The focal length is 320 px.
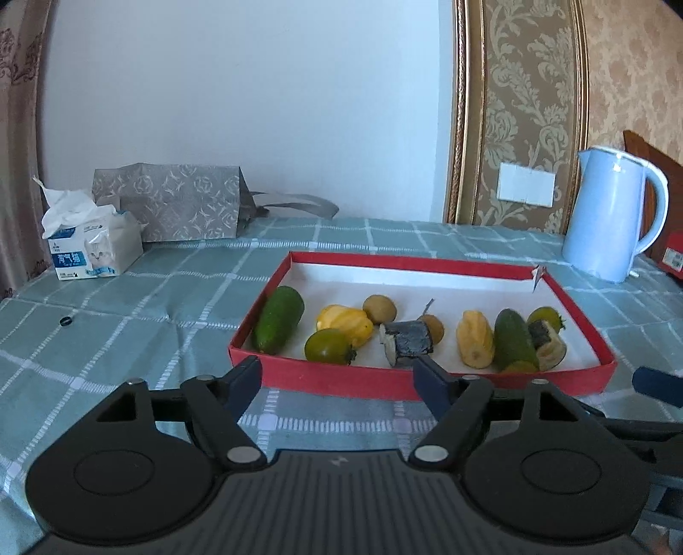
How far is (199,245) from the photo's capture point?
471 millimetres

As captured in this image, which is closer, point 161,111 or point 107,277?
point 107,277

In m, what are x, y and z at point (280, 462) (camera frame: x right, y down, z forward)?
(-0.012, 0.036, 0.057)

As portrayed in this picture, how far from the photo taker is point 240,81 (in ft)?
2.082

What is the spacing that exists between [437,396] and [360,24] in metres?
0.811

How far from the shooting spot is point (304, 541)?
38 mm

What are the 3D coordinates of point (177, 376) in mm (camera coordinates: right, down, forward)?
(-125, 71, 220)

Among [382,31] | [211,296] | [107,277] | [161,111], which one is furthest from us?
[161,111]

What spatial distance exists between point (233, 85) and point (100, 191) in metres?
0.419

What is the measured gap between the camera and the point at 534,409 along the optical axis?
2.78 inches

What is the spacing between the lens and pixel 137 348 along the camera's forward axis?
24.4 cm

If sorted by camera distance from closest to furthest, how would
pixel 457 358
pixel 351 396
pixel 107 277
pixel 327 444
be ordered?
pixel 327 444 → pixel 351 396 → pixel 457 358 → pixel 107 277

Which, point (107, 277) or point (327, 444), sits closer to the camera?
point (327, 444)

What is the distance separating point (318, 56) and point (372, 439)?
30.35 inches

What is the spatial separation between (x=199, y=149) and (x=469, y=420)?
831 millimetres

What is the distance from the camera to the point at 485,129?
0.606 meters

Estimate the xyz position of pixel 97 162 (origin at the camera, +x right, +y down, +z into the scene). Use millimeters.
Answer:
(-707, -361, 689)

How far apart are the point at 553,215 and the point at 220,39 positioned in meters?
0.967

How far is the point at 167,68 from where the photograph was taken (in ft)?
1.966

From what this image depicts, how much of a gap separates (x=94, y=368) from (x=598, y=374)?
0.425 m

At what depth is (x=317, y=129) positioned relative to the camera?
696 millimetres

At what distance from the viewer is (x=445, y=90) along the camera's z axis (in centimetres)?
61.0

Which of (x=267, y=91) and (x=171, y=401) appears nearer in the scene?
(x=171, y=401)
